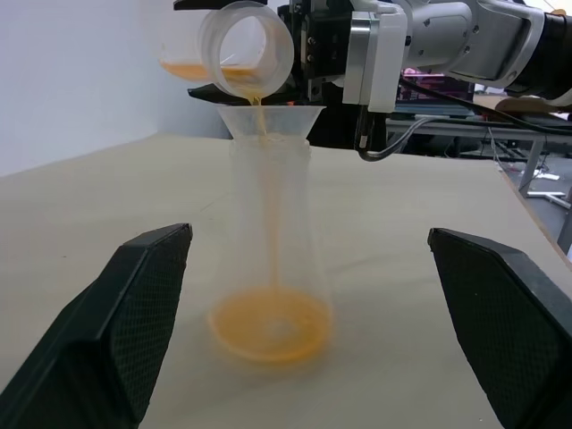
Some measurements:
What depth would a depth sensor at the camera report for the surface at x=551, y=18? 10 in
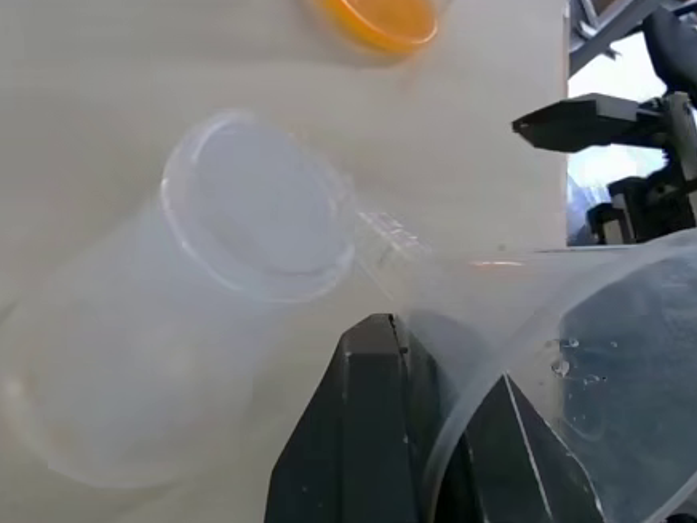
What depth would a depth sensor at the camera report for the surface at x=413, y=59? 16 in
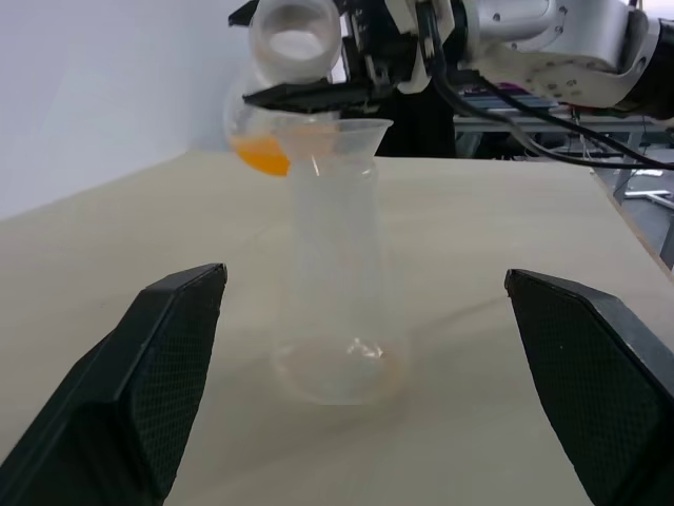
What depth would a depth sensor at the camera report for the surface at x=608, y=213? 20 in
